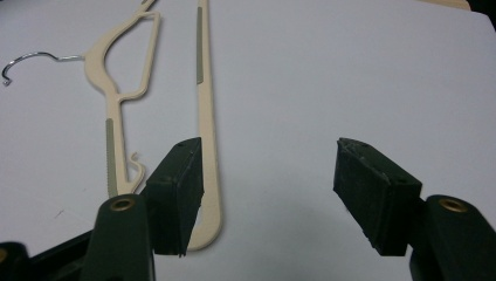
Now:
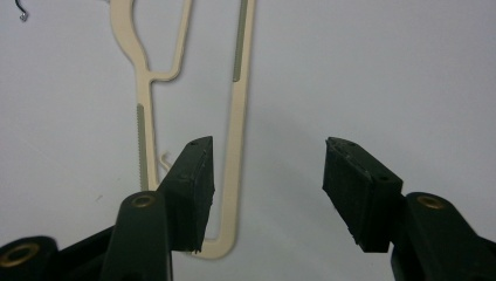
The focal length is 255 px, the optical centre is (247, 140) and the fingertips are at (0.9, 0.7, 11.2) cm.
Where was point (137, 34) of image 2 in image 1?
[108, 72]
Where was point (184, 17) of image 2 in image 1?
[149, 54]
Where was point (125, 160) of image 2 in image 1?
[92, 170]
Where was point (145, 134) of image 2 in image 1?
[114, 142]
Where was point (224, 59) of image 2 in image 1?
[187, 73]
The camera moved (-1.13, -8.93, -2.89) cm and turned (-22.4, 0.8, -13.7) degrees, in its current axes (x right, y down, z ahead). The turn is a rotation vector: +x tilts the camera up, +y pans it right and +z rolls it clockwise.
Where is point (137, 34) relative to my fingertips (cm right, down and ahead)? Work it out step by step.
Same point in image 1: (108, 72)
Lens distortion: small
With the camera's turn undone = (108, 72) rotated by (22.4, -0.8, 13.7) degrees = (107, -99)
Shift in y = -99 - 34 = -133 px
Pixels from centre = -99 - 140 = -239 px
Depth = (focal length * move down - pixels from centre * move ahead) / shift = (255 * (-8.93) - (-239) * (-2.89)) / (-133) = (-2277.15 - 690.71) / (-133) = -2967.86 / (-133) = 22.3 cm
Right of the camera = (x - centre x) * depth / focal length = (137 - 247) * 22.3 / 255 = -9.6 cm
Down from the camera = (y - centre y) * depth / focal length = (34 - 140) * 22.3 / 255 = -9.3 cm
From the fingertips = (right, down, depth) - fingertips = (-9.6, -9.3, 22.3) - (0.9, 0.7, 11.2) = (-10.5, -10.0, 11.1) cm
Between the fingers? no
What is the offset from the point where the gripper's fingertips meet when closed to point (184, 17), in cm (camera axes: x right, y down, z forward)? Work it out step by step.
Same point in image 1: (149, 54)
Lens distortion: small
With the camera's turn undone = (149, 54) rotated by (22.4, -0.8, 13.7) degrees = (161, -113)
Shift in y = -113 - 17 = -130 px
Pixels from centre = -113 - 140 = -253 px
Depth = (focal length * move down - pixels from centre * move ahead) / shift = (255 * (-8.93) - (-253) * (-2.89)) / (-130) = (-2277.15 - 731.17) / (-130) = -3008.32 / (-130) = 23.1 cm
Right of the camera = (x - centre x) * depth / focal length = (184 - 247) * 23.1 / 255 = -5.7 cm
Down from the camera = (y - centre y) * depth / focal length = (17 - 140) * 23.1 / 255 = -11.1 cm
From the fingertips = (right, down, depth) - fingertips = (-5.7, -11.1, 23.1) - (0.9, 0.7, 11.2) = (-6.6, -11.8, 11.9) cm
Between the fingers? no
